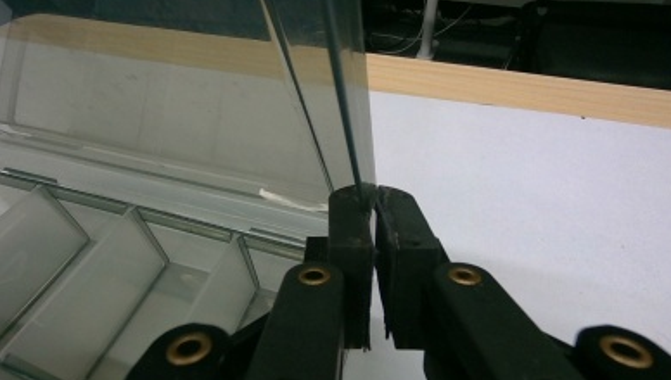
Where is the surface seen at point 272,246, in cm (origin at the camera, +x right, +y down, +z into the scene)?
(-2.3, 2.1, 13.9)

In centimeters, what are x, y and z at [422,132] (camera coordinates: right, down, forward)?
(5.7, -3.7, 24.4)

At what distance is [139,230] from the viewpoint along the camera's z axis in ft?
0.52

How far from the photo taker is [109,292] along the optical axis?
0.489ft

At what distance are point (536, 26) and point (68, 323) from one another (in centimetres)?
83.5

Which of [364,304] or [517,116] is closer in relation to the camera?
[364,304]

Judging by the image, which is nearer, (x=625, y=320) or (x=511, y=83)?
(x=625, y=320)

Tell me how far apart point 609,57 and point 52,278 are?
926mm

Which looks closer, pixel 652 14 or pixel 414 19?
pixel 652 14

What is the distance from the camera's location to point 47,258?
17.4 cm

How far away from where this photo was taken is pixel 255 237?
140mm

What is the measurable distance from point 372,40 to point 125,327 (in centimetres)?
166.7

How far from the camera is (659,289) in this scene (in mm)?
163

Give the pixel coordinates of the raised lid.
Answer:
(178, 118)

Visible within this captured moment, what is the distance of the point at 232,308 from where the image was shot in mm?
148

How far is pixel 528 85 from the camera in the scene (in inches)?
12.54

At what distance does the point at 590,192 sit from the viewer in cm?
20.3

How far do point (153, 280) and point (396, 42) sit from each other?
64.75 inches
